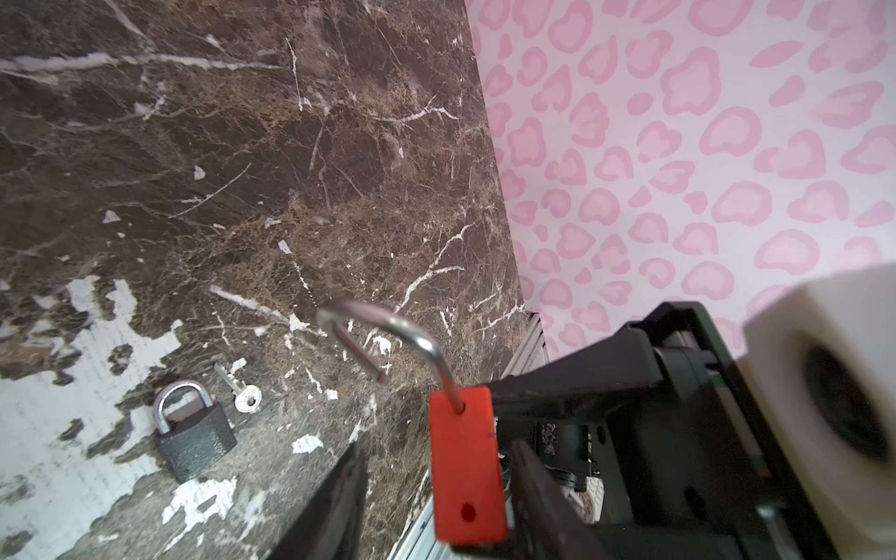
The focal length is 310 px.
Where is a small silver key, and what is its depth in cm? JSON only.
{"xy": [243, 393], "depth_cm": 21.2}
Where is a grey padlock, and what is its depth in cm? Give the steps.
Pixel: (194, 432)
Edges: (165, 386), (211, 465)
Apparent span = sqrt((211 - 165)**2 + (465 - 386)**2) = 91 px
True span ~ 5.1 cm
Distance = focal length * true span / apparent span = 310 * 5.1 / 91 = 17.4 cm
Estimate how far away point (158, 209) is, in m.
0.185
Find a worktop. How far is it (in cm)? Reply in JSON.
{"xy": [243, 145], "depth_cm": 22.7}
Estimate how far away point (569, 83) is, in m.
0.576
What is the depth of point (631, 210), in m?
0.591
